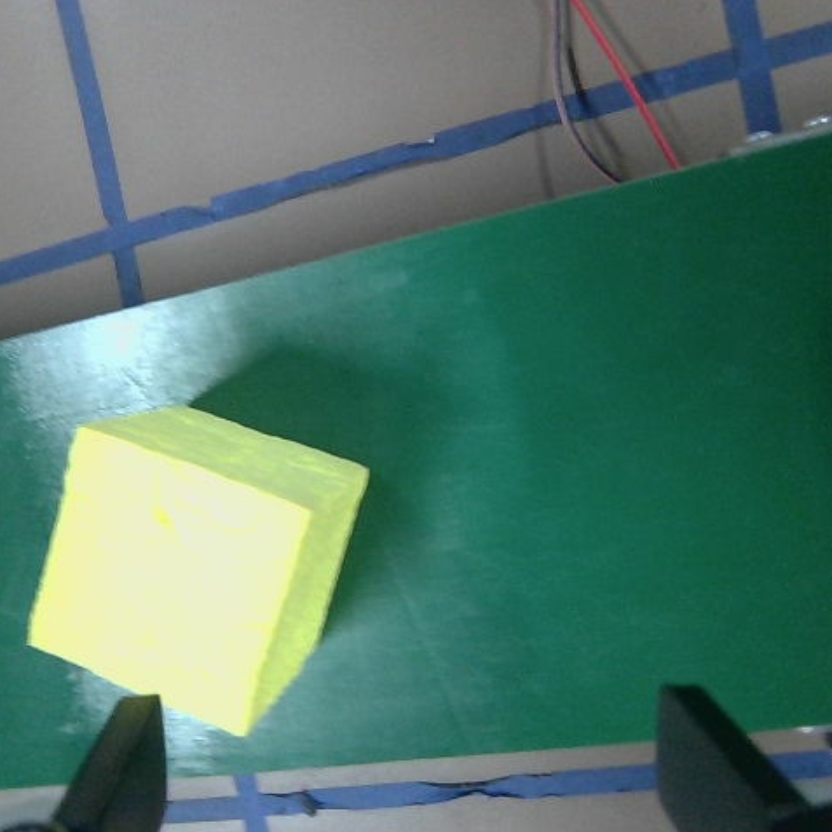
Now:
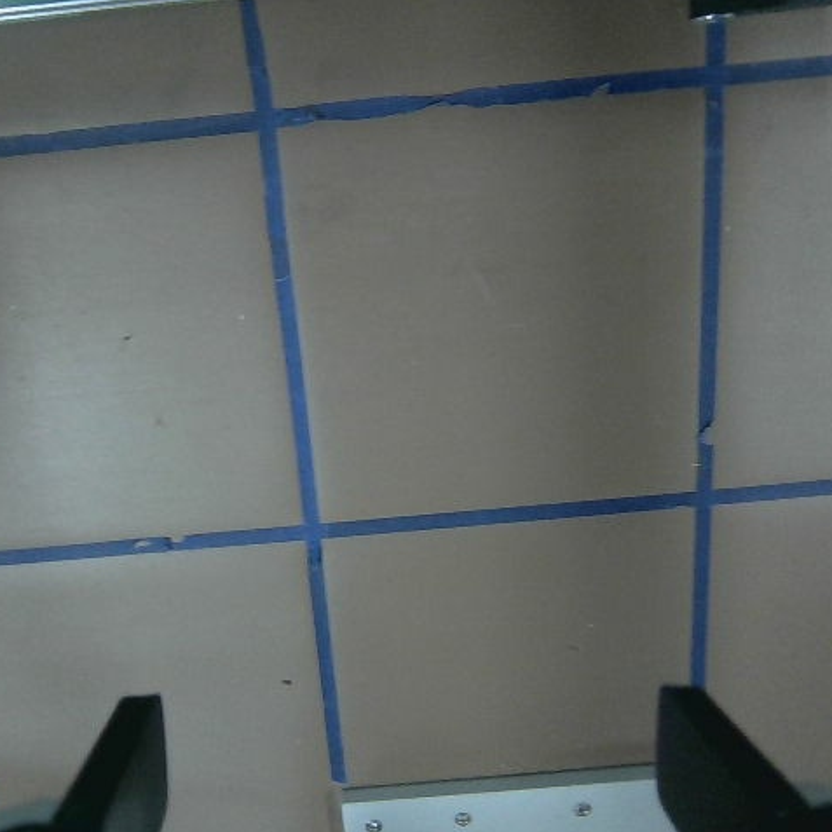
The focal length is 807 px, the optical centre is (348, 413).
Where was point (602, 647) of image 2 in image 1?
out of view
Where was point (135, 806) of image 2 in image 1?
on the gripper
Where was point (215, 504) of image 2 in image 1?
out of view
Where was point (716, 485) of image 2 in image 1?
out of view
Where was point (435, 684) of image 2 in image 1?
out of view
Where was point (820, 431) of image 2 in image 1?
out of view
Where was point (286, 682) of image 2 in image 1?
out of view
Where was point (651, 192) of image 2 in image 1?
out of view
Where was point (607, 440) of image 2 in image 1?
out of view
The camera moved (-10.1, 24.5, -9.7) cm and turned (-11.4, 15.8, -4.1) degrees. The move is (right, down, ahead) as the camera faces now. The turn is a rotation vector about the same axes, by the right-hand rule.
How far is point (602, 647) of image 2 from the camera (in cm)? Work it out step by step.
In image 1: out of view, so can't triangulate
Depth ≈ 52.6 cm
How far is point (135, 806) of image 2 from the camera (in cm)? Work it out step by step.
In image 1: it moves with the camera, so can't triangulate
Depth ≈ 12.6 cm
